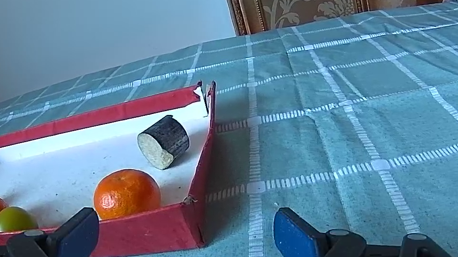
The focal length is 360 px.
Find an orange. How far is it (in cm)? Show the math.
Location: (125, 192)
Edges: (93, 199), (157, 185)
Size in the image = √((157 - 93)² + (199 - 185)²) = 66 px
True size ≈ 4.5 cm
Depth = focal length × true size / size in the image = 360 × 4.5 / 66 = 24.5 cm
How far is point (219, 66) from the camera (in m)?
0.53
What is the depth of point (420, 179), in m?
0.19
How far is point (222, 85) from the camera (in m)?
0.46
